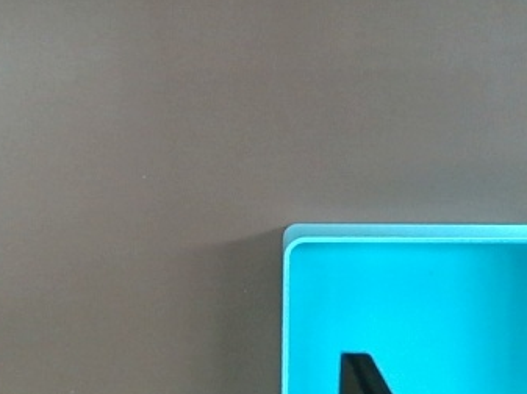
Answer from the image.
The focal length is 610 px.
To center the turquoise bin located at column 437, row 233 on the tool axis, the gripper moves 18.7 cm to the right and 4.1 cm down.
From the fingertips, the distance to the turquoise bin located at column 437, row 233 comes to 34.5 cm.
